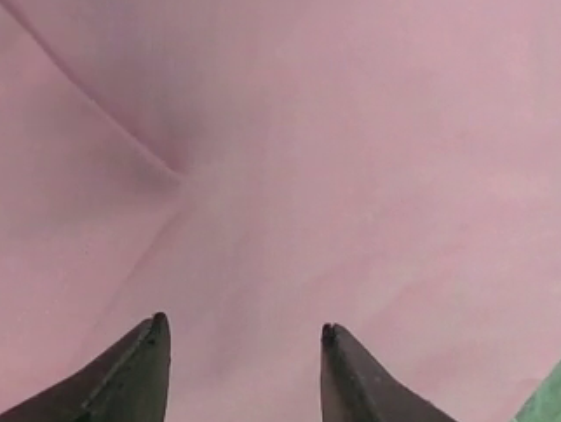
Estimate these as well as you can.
What's the distance from my viewpoint to the spot at pixel 276,314?
Answer:
Roughly 26.2cm from the viewpoint.
Determine whether the spot at pixel 295,124 is positioned at a distance of less than 40cm from the camera. Return a boolean.
Answer:
True
Give me the depth of the spot at pixel 187,44.
Answer:
It's 22.0cm away.
Depth to the spot at pixel 539,119, please.
Answer:
Maybe 30.1cm.
Could you estimate how far the spot at pixel 114,246 is from the camera?
Answer:
Approximately 22.5cm.
For this image, is the spot at pixel 553,354 less than 10cm away from the camera? Return a boolean.
Answer:
False
